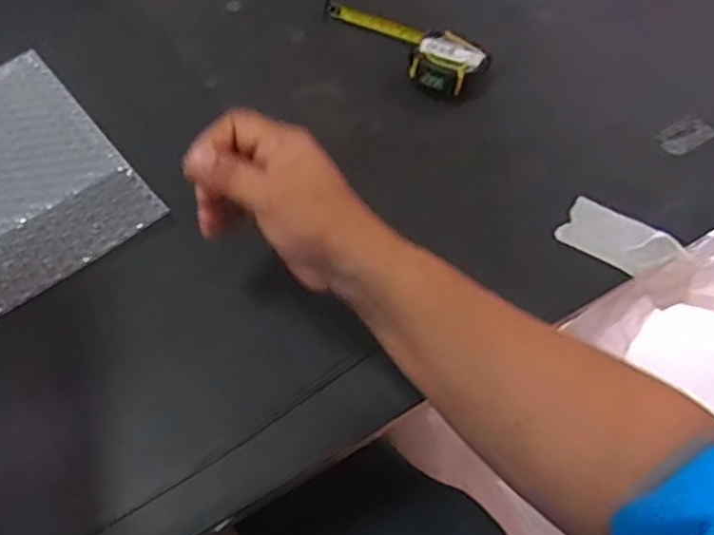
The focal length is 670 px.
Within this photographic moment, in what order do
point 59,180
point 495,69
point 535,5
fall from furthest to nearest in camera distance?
1. point 495,69
2. point 535,5
3. point 59,180

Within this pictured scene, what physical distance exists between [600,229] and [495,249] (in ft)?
0.24

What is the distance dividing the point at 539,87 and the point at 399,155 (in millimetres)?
472

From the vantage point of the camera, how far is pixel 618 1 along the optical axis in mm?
807

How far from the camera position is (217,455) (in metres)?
0.40

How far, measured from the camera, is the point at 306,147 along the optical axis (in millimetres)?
348

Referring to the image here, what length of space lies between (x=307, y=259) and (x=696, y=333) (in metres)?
0.58

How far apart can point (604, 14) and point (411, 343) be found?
1.997 feet

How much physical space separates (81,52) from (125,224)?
0.715 ft

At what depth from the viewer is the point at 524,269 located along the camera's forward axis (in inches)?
21.28

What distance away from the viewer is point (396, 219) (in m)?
0.56

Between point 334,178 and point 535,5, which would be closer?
point 334,178

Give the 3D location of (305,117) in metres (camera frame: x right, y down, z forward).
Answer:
(-0.044, -0.124, 0.553)

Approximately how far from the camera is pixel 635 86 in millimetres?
884

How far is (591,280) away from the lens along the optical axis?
0.53 metres

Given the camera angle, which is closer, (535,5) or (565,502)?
(565,502)

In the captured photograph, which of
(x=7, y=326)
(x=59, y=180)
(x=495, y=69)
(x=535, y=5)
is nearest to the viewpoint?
(x=7, y=326)

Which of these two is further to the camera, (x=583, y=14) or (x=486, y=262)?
(x=583, y=14)

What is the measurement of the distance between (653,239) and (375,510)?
0.32 meters

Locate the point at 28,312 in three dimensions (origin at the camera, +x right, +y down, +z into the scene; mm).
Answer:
(-221, 30, 419)

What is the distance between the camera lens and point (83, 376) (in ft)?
1.36

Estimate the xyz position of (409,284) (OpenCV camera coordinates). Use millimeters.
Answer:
(24, 9, 348)

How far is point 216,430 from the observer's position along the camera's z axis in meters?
0.41
